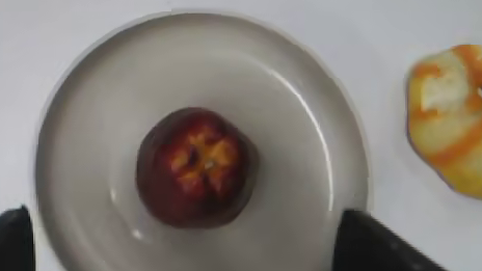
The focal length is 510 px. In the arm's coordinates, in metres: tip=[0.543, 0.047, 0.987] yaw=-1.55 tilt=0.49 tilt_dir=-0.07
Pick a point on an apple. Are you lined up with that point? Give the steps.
Apple: pixel (196, 167)
Where the gripper would land: (162, 203)
Offset right in the picture ≈ 0.017 m
Offset up in the picture ≈ 0.020 m
Picture right, in the arm's axes = (cos(yaw), sin(yaw)) = (cos(-1.55), sin(-1.55)) = (0.021, -1.000)
Picture up, in the arm's axes = (-sin(yaw), cos(yaw)) = (1.000, 0.021)
Move = offset right × picture right + offset up × picture up = 0.017 × (0.021, -1.000) + 0.020 × (1.000, 0.021) = (0.020, -0.017) m
Goal = tip + move = (0.543, 0.047) + (0.020, -0.017) = (0.563, 0.030) m
Length of the move = √(0.020² + (-0.017)²) = 0.026 m
Lined up (within 0.02 m)? 0.026 ≥ 0.02, so no
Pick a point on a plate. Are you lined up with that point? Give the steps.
Plate: pixel (296, 138)
Where the gripper would land: (162, 203)
Offset right in the picture ≈ 0.090 m
Offset up in the picture ≈ 0.040 m
Picture right, in the arm's axes = (cos(yaw), sin(yaw)) = (cos(-1.55), sin(-1.55)) = (0.021, -1.000)
Picture up, in the arm's axes = (-sin(yaw), cos(yaw)) = (1.000, 0.021)
Move = offset right × picture right + offset up × picture up = 0.090 × (0.021, -1.000) + 0.040 × (1.000, 0.021) = (0.042, -0.089) m
Goal = tip + move = (0.543, 0.047) + (0.042, -0.089) = (0.585, -0.042) m
Length of the move = √(0.042² + (-0.089)²) = 0.098 m
Lined up (within 0.02 m)? 0.098 ≥ 0.02, so no
